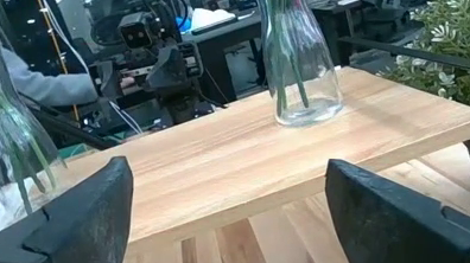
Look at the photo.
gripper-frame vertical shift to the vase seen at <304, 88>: 4.1 centimetres down.
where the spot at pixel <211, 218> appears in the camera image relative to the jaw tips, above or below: Below.
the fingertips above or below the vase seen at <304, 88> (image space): Below.
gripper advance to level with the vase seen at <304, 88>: 20.8 centimetres.
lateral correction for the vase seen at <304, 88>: 7.6 centimetres to the right.
